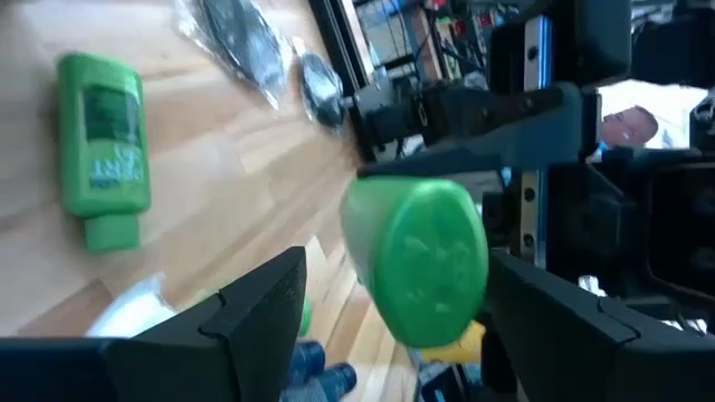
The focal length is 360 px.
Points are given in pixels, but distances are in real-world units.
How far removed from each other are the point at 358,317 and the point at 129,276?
0.940 feet

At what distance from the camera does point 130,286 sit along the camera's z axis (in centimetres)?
19.9

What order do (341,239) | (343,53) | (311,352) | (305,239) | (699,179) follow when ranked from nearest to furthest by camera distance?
1. (699,179)
2. (311,352)
3. (305,239)
4. (341,239)
5. (343,53)

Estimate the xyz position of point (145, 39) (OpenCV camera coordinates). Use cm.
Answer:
(-14.4, -11.0, 24.0)

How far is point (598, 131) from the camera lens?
0.471 ft

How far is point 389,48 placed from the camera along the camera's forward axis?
2961 mm

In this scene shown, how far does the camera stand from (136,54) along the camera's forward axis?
232 millimetres

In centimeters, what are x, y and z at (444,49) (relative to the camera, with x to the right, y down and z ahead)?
(37.4, -68.2, 159.7)

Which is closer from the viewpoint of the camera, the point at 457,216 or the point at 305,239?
the point at 457,216

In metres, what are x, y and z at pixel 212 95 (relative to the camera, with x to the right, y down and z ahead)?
(-0.117, -0.086, 0.287)

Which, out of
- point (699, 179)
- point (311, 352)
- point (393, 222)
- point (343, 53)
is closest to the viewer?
point (393, 222)

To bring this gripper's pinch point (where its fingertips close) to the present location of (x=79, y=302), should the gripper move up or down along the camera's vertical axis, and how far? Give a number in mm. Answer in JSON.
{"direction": "down", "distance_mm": 29}

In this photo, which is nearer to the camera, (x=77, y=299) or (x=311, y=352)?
(x=77, y=299)

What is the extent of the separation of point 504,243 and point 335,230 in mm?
275

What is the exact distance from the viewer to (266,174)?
33.1 centimetres

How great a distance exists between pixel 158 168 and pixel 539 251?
22.4cm

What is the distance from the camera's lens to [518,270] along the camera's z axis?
3.31 inches

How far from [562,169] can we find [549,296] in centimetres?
10.0

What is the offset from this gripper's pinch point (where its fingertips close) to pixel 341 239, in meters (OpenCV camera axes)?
(-0.032, 0.024, 0.327)

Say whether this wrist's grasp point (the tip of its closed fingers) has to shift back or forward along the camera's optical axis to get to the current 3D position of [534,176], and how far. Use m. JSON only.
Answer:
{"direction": "forward", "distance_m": 0.045}

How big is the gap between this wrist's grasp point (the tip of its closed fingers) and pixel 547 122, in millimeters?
80

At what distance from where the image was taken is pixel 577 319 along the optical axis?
2.52 inches

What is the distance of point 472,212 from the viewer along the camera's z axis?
8.3 centimetres

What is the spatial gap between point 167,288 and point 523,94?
22.0 centimetres

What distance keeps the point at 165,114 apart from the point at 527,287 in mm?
248

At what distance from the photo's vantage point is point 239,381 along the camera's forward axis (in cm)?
6.2

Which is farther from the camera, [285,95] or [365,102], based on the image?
[365,102]
